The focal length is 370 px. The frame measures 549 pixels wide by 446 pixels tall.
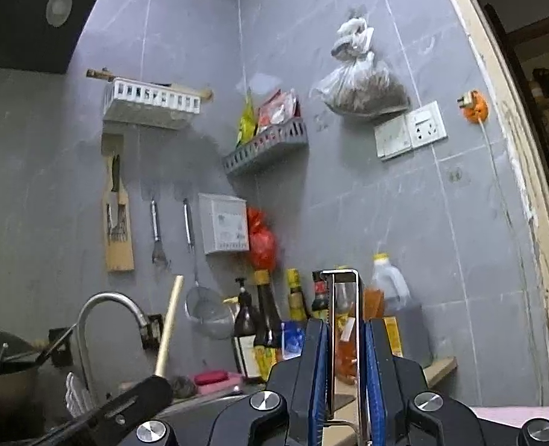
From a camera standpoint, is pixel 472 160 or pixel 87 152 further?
pixel 87 152

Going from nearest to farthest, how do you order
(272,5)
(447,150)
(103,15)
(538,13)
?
(447,150) → (103,15) → (272,5) → (538,13)

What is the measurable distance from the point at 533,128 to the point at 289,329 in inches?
27.57

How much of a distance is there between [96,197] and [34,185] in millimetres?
163

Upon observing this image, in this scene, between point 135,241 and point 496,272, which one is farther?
point 135,241

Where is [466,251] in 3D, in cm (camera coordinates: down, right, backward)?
(5.6, 38.1, -67.0)

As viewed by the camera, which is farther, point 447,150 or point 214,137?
point 214,137

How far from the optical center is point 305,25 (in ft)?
3.355

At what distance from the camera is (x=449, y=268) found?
69.7 cm

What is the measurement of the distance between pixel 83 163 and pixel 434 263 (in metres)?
0.849

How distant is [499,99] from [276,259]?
0.709m

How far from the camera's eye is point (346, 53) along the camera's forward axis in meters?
0.802

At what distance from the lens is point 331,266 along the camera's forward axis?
0.936 metres

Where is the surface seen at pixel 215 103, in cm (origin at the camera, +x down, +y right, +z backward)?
(-38.0, -19.8, -114.2)

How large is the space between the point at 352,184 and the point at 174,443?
85.7cm

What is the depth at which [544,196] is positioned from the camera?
566 mm

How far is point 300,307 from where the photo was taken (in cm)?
88.2

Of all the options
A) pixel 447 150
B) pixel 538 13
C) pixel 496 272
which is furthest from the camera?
pixel 538 13

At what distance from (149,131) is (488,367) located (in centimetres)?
101.2

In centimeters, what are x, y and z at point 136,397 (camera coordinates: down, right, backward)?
(8.3, -7.1, -15.9)

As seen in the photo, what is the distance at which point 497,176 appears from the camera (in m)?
0.625

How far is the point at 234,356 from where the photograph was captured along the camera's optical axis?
3.104 ft

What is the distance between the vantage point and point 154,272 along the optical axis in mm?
885
